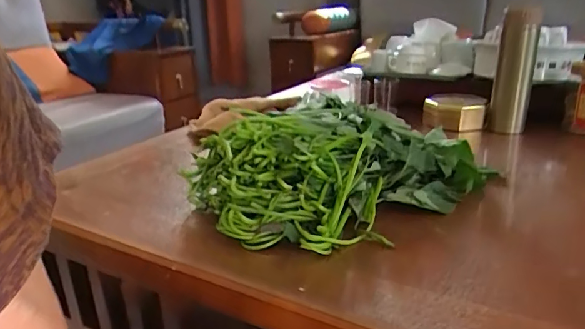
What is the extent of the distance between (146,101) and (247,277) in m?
1.479

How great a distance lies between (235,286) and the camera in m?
0.436

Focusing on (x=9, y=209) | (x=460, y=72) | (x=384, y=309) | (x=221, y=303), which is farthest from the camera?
(x=460, y=72)

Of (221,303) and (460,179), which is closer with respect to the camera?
(221,303)

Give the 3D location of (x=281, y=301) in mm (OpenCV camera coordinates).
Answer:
(-10, 124, 415)

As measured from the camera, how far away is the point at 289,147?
0.485 meters

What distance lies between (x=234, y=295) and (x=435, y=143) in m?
0.360

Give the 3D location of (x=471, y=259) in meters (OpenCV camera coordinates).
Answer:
(0.182, 0.096, 0.464)

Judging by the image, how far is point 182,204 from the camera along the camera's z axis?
607 mm

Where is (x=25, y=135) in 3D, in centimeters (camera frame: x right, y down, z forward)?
(-13.3, -1.4, 22.6)

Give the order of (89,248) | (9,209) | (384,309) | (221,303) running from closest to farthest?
1. (9,209)
2. (384,309)
3. (221,303)
4. (89,248)

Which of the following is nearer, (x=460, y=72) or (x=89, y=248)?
(x=89, y=248)

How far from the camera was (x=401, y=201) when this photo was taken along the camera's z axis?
22.09 inches

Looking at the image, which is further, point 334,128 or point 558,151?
point 558,151

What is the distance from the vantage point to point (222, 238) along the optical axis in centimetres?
52.8

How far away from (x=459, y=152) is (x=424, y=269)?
243 mm

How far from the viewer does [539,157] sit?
2.982ft

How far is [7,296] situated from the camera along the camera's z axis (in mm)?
222

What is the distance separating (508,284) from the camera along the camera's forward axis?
16.49 inches

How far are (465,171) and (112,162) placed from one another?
21.32 inches

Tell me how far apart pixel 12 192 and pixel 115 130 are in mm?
1658

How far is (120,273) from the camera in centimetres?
55.3

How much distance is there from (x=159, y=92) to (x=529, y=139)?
4.545 ft
